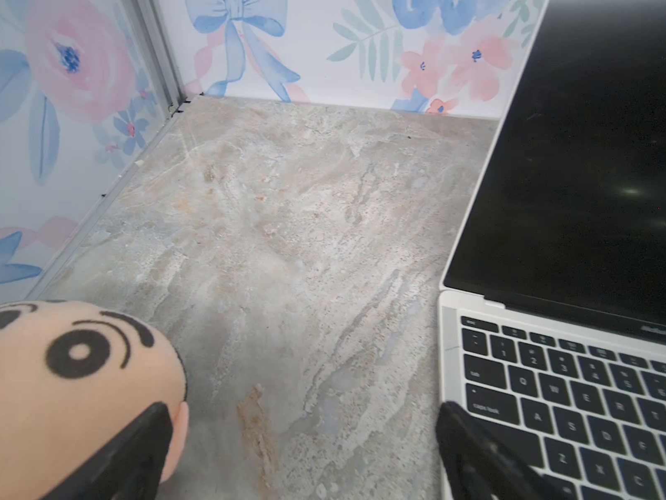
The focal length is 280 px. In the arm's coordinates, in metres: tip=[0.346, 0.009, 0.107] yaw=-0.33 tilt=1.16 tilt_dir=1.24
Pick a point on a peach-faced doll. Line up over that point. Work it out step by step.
Peach-faced doll: at (19, 381)
Where the gripper would land: (306, 451)
Error right in the image: about -0.112 m
Error up in the image: about 0.012 m
Image right, in the arm's axes = (cos(yaw), sin(yaw)) = (cos(-0.33), sin(-0.33)) = (0.946, -0.324)
Image up, in the arm's axes = (-sin(yaw), cos(yaw)) = (0.324, 0.946)
Move = error right * image right + error up * image up = -0.112 * (0.946, -0.324) + 0.012 * (0.324, 0.946) = (-0.102, 0.048) m
New position = tip + move = (0.346, 0.009) + (-0.102, 0.048) = (0.244, 0.057) m
Length of the move = sqrt((-0.102)^2 + 0.048^2) = 0.113 m
Lined up before the move (within 0.02 m)? 0.113 >= 0.02, so no
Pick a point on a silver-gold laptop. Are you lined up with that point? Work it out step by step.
Silver-gold laptop: at (586, 195)
Where the gripper would land: (306, 451)
Error right in the image: about 0.179 m
Error up in the image: about 0.117 m
Image right, in the arm's axes = (cos(yaw), sin(yaw)) = (cos(-0.33), sin(-0.33)) = (0.946, -0.324)
Image up, in the arm's axes = (-sin(yaw), cos(yaw)) = (0.324, 0.946)
Move = error right * image right + error up * image up = 0.179 * (0.946, -0.324) + 0.117 * (0.324, 0.946) = (0.207, 0.053) m
New position = tip + move = (0.346, 0.009) + (0.207, 0.053) = (0.553, 0.062) m
Length of the move = sqrt(0.207^2 + 0.053^2) = 0.214 m
Lined up (within 0.02 m)? 0.214 >= 0.02, so no
